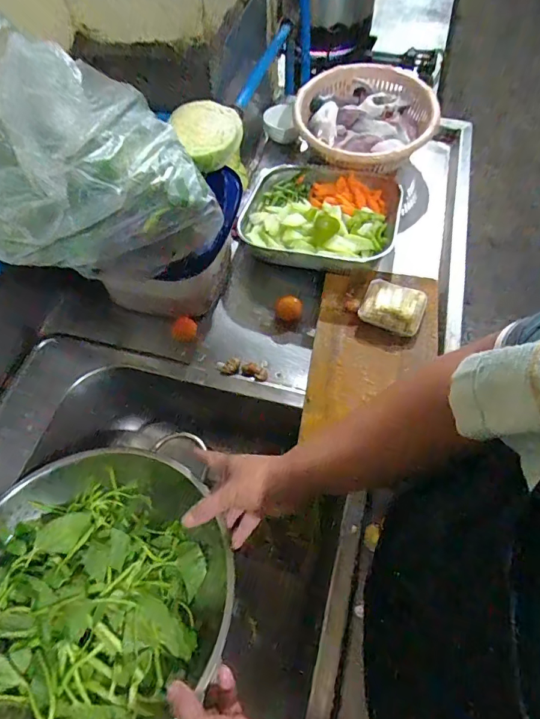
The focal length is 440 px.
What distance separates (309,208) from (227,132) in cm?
24.5

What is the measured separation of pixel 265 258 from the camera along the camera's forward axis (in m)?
0.728

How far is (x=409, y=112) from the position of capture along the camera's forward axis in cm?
87.6

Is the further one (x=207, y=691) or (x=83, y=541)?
(x=83, y=541)

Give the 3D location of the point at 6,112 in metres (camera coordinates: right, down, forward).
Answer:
(-0.199, -0.187, 0.320)

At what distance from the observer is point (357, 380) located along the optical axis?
62.8cm

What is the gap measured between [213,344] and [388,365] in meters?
0.268

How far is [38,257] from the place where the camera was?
0.400 meters

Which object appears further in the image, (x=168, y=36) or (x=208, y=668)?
(x=168, y=36)

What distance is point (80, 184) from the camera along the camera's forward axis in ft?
1.165

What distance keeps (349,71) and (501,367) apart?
0.806 metres

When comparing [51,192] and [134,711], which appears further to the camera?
[134,711]

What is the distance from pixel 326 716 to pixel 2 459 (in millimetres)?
513

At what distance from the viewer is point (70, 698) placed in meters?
0.482

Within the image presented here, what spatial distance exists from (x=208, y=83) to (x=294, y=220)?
24.9 centimetres

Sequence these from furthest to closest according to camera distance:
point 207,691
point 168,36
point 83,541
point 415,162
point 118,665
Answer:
point 415,162, point 168,36, point 83,541, point 118,665, point 207,691

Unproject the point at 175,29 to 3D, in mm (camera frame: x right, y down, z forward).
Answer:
(-132, -466, 593)

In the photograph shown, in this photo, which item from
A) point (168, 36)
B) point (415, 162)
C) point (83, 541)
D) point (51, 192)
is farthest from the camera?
point (415, 162)

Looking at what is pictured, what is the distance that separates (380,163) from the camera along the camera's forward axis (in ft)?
2.590

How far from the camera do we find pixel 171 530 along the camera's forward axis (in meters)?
0.586

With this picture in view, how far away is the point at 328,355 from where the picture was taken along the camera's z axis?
64.7 cm

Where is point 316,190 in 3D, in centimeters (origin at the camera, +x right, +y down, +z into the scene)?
(8.7, -31.8, 81.0)

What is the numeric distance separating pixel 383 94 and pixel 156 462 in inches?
31.98
